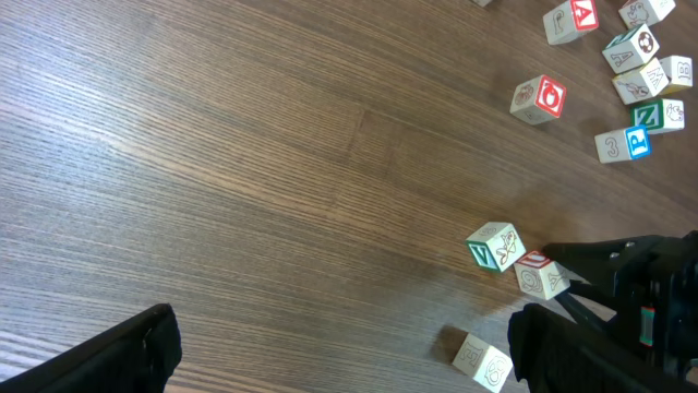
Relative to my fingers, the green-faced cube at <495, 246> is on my right.
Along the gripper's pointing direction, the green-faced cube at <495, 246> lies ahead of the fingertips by seventeen centimetres.
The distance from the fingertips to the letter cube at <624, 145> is thirty-seven centimetres.
